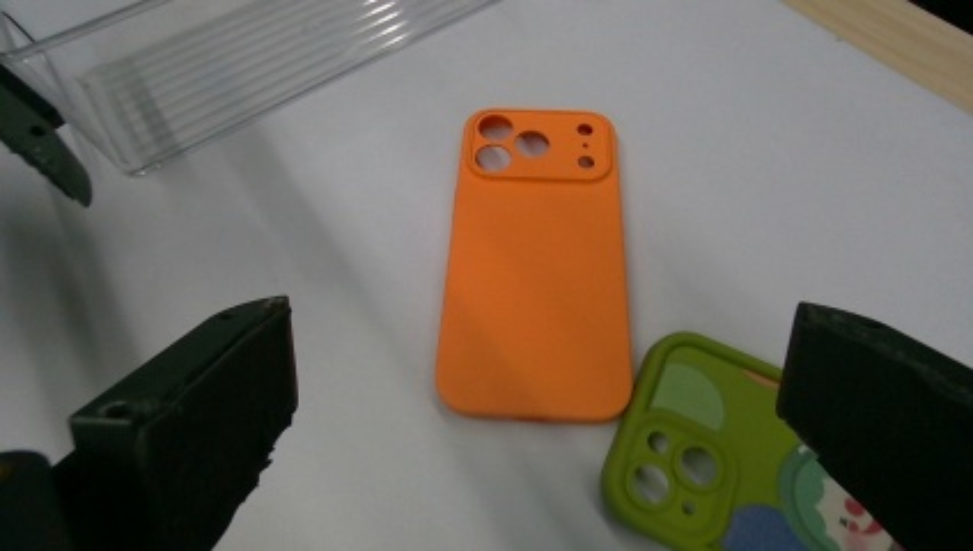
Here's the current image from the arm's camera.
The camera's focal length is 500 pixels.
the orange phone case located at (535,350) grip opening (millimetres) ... 74
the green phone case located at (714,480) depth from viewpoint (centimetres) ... 17.0
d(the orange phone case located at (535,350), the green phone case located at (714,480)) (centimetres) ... 7.6
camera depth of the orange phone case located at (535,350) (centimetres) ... 19.6
